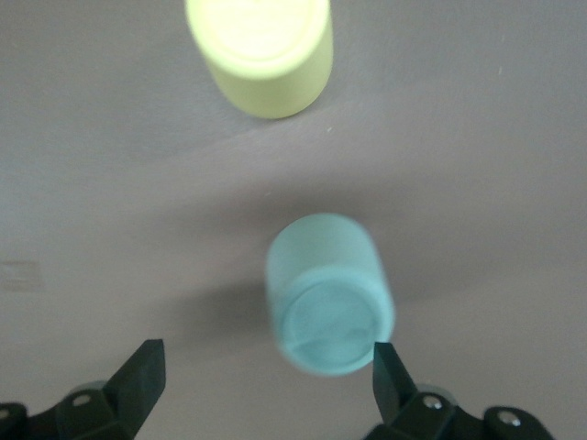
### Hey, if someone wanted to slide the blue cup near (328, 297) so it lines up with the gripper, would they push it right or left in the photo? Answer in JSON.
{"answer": "left"}

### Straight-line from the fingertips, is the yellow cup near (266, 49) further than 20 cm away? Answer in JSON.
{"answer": false}

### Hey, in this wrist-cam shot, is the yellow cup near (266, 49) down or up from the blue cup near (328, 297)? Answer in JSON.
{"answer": "up"}

